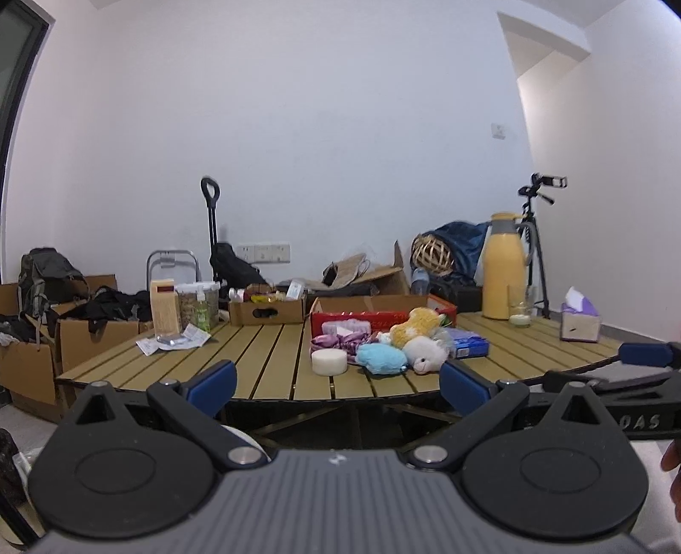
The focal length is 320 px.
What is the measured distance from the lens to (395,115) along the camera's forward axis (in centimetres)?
145.1

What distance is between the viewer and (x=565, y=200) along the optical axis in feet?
7.215

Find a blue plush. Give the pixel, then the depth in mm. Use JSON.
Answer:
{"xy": [381, 360], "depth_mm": 490}

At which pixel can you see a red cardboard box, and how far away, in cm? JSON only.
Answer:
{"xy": [341, 317], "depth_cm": 67.9}

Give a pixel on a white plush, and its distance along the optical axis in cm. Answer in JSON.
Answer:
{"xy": [424, 354], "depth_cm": 49.5}

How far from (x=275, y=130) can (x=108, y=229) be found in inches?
41.32

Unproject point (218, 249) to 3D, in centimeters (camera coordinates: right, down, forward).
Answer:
(-49.7, -14.2, 123.3)

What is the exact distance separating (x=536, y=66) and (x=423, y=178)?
96.68 inches

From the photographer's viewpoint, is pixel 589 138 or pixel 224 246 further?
pixel 589 138

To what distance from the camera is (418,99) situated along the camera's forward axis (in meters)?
1.450

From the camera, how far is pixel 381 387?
1.501ft

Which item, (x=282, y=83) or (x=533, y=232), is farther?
(x=282, y=83)

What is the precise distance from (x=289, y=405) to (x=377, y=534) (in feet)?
1.344

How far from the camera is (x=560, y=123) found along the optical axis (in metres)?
2.097

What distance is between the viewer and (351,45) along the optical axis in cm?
139.3

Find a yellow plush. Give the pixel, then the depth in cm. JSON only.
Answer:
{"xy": [415, 326], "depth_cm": 54.1}

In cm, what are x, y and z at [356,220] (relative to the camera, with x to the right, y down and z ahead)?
(7.9, -30.1, 148.5)

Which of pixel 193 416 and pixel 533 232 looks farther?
pixel 533 232

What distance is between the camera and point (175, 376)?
48.4cm

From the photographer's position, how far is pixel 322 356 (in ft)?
1.685

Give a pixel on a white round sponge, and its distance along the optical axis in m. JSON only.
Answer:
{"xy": [329, 362], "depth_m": 0.506}

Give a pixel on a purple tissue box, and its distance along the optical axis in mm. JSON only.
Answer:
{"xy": [579, 320], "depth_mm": 550}

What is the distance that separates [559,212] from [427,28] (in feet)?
6.290
